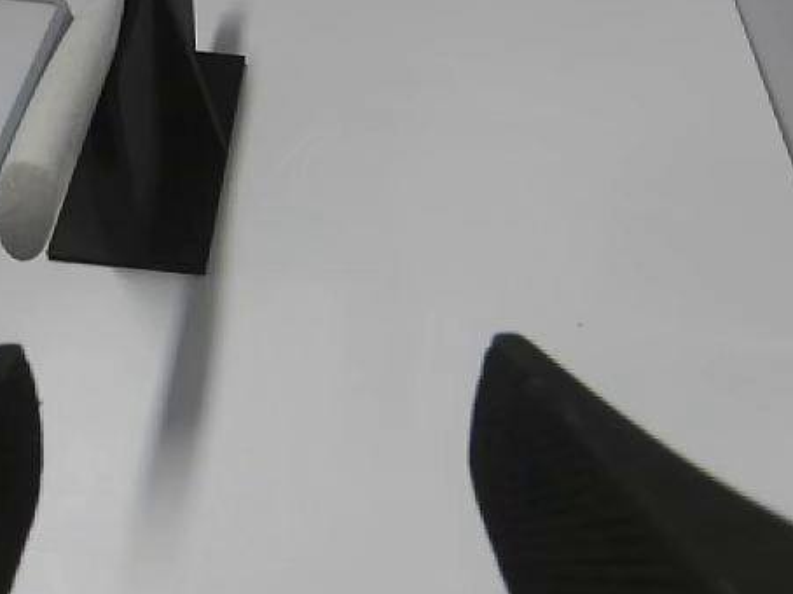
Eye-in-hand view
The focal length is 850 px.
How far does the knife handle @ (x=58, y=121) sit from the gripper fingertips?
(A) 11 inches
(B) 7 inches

B

